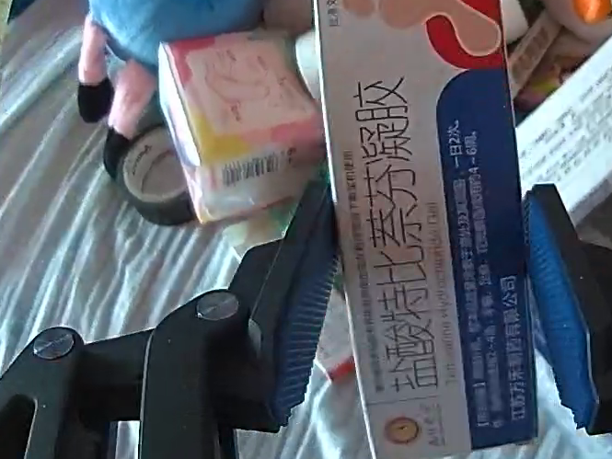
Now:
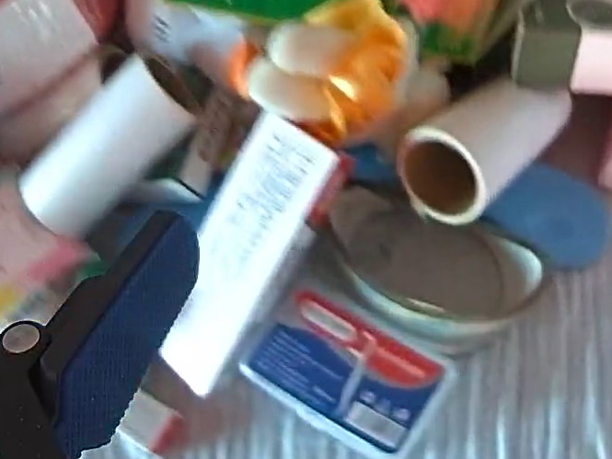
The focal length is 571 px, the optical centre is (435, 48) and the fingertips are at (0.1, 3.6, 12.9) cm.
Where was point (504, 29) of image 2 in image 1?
out of view
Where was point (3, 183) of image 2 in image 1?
[266, 41]
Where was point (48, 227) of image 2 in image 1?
[311, 94]
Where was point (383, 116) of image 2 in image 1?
out of view
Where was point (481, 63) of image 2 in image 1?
out of view
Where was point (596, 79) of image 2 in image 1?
out of view
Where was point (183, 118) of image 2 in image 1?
[514, 19]
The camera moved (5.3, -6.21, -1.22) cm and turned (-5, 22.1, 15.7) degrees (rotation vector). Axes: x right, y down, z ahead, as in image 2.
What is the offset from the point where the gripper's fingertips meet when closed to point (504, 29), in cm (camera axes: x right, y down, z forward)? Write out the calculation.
Match in image 1: out of view, so can't triangulate
Depth ~ 28.2 cm
Right of the camera = (x - centre x) * depth / focal length = (504 - 435) * 28.2 / 571 = 3.4 cm
Down from the camera = (y - centre y) * depth / focal length = (29 - 48) * 28.2 / 571 = -0.9 cm
Offset = (right, down, depth) - fingertips = (3.4, -0.9, 28.2) - (0.1, 3.6, 12.9) = (3.3, -4.5, 15.3) cm
If I closed now, would that point be between the fingertips? no
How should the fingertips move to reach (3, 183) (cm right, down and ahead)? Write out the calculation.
Match in image 1: (266, 41)
Lens distortion: too large to triangulate
Depth ~ 23.7 cm
Right of the camera ~ -23.4 cm
Down from the camera ~ 7.3 cm
Offset = (right, down, depth) - fingertips = (-23.4, 7.3, 23.7) - (0.1, 3.6, 12.9) = (-23.5, 3.7, 10.8) cm
If I closed now, would that point be between the fingertips? no
